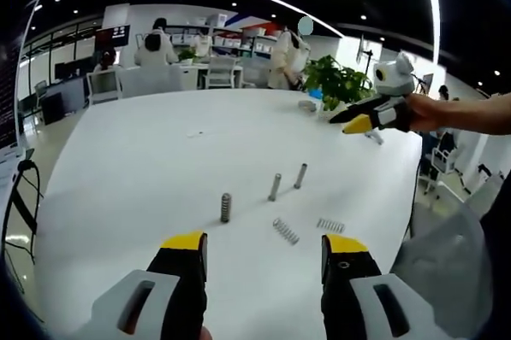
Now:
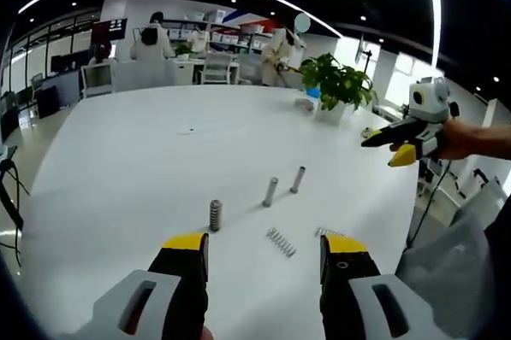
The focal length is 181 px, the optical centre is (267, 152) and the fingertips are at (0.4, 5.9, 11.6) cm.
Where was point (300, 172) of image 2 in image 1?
[302, 169]
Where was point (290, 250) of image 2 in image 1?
[294, 238]
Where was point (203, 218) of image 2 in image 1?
[215, 210]
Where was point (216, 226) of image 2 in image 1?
[227, 218]
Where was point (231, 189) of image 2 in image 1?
[239, 184]
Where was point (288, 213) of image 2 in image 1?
[292, 207]
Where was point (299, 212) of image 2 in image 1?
[302, 206]
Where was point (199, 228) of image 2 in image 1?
[209, 222]
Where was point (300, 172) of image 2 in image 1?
[302, 168]
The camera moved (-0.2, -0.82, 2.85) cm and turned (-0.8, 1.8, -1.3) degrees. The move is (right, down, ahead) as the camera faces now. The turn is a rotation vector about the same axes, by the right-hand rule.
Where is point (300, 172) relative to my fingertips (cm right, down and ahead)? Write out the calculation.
Same point in image 1: (302, 169)
Lens distortion: small
With the camera's turn undone = (302, 169) rotated by (0.8, -1.8, 1.3) degrees = (296, 167)
Disparity in y = 167 - 172 = -5 px, too small to triangulate
Estimated depth: about 33.4 cm
Right of the camera = (x - centre x) * depth / focal length = (300 - 267) * 33.4 / 181 = 6.1 cm
Down from the camera = (y - centre y) * depth / focal length = (172 - 152) * 33.4 / 181 = 3.7 cm
Offset = (right, down, depth) - fingertips = (6.1, 3.7, 33.4) - (0.4, 5.9, 11.6) = (5.7, -2.2, 21.8) cm
Between the fingers? no
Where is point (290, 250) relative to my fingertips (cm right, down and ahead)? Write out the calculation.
Same point in image 1: (294, 238)
Lens distortion: too large to triangulate
Estimated depth: about 23.7 cm
Right of the camera: about 3.4 cm
Down from the camera: about 14.3 cm
Offset = (right, down, depth) - fingertips = (3.4, 14.3, 23.7) - (0.4, 5.9, 11.6) = (3.0, 8.4, 12.1) cm
Between the fingers? no
